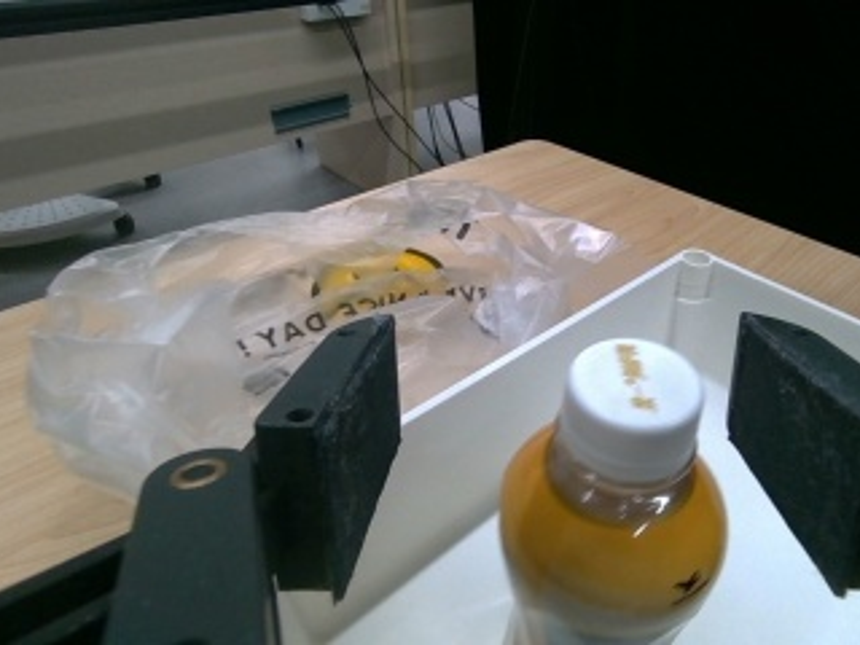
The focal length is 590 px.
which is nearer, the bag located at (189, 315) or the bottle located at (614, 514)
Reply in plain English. The bottle, I think.
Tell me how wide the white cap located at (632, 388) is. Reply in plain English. Approximately 3 cm.
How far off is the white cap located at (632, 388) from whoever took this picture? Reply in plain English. Roughly 12 cm.
